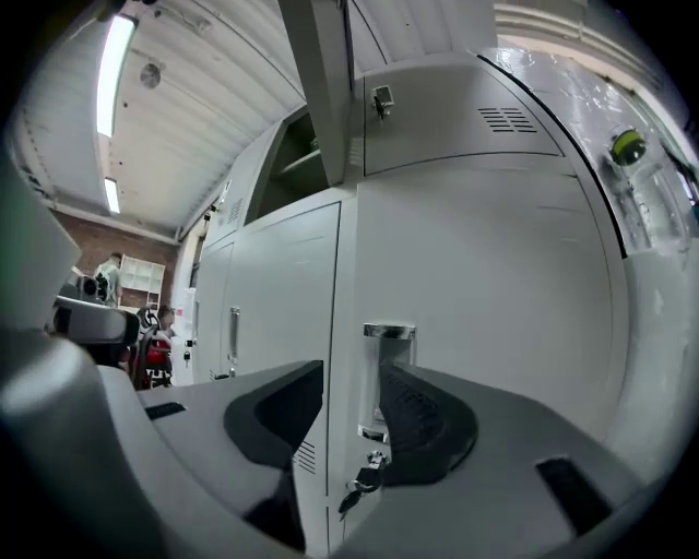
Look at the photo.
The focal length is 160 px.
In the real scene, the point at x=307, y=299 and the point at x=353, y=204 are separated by 12.7 cm, point to point.
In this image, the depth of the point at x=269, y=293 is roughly 23.0 cm.
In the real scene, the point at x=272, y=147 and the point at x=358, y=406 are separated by 60.9 cm, point to point.
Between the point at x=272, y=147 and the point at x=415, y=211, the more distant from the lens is the point at x=272, y=147.
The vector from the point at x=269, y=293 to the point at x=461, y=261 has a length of 24.2 cm.
